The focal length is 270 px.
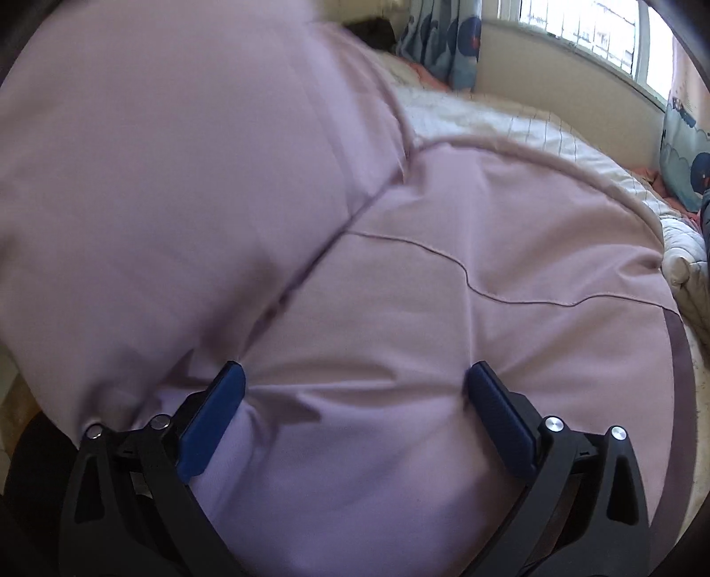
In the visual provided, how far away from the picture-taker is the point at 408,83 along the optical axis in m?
0.784

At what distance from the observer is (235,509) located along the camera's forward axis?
7.1 cm

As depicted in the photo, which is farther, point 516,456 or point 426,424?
point 426,424

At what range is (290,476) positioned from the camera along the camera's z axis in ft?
0.267

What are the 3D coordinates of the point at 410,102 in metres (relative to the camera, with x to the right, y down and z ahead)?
(0.198, -0.648, 0.777)

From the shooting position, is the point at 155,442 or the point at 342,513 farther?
the point at 342,513

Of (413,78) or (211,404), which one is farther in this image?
(413,78)

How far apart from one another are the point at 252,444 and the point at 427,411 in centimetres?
7.0

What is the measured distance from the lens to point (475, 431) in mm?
85

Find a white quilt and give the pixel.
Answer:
[683, 248]

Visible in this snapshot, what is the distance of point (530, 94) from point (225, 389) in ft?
4.551

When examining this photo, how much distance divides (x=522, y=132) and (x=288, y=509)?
0.891 metres

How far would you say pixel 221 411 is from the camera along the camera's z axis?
0.267 feet

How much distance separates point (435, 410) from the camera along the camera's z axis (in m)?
0.092

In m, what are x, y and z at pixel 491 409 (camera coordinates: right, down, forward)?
(0.047, 0.041, 0.078)

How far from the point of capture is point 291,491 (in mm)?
77

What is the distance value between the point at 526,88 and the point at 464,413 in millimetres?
1342

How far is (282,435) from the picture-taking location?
0.306 ft
